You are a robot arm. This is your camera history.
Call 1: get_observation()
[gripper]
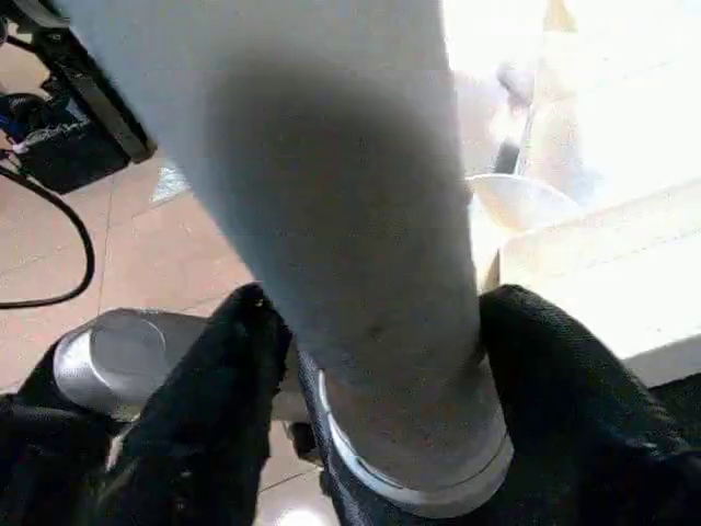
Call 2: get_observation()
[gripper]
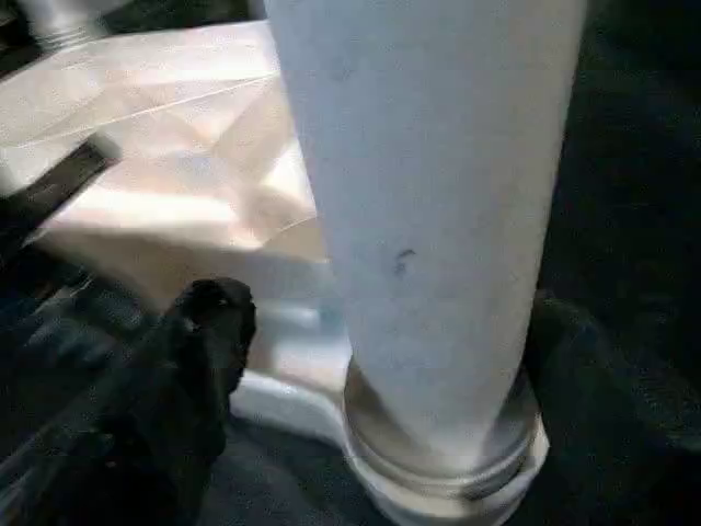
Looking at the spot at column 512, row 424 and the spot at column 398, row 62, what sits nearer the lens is the spot at column 398, row 62.
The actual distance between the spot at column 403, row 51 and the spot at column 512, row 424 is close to seven centimetres.
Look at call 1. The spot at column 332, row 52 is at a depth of five centimetres.
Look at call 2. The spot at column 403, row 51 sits four centimetres from the camera.
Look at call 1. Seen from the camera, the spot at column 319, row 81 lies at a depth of five centimetres.
